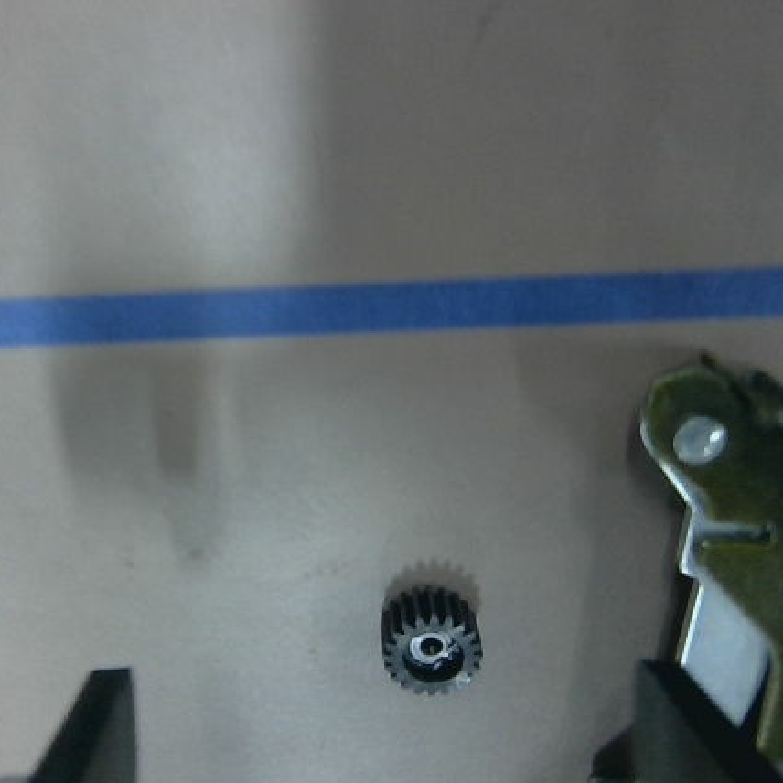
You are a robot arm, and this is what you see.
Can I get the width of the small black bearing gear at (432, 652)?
0.021 meters.
